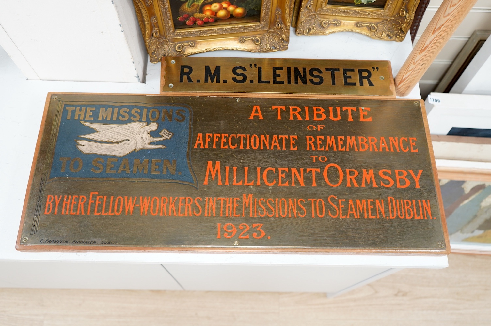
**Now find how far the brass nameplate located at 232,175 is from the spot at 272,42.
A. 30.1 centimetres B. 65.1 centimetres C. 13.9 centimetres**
A

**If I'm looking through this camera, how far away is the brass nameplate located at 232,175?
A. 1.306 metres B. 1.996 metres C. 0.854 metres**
C

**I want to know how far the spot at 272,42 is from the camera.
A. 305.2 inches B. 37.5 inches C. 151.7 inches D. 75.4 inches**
B

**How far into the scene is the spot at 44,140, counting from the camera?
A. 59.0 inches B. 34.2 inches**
B

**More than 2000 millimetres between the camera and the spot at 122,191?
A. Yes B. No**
B

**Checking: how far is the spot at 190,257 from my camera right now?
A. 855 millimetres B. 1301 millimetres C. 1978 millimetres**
A

